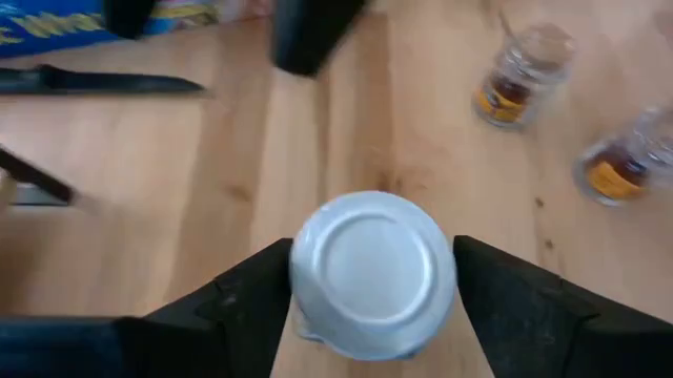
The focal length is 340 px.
What distance along the pointing axis separates the jaws from the jar seen at <533, 58> in millimetres?
Answer: 111
To center the jar seen at <533, 58> on the gripper's axis, what sideways and vertical motion is required in millimetres? Positive means right and up.
Answer: [101, 61]
Robot, is the white lid seen at <372, 264> under 50 mm from your finger tips? Write 1 for yes and 0 for no.
Answer: 1
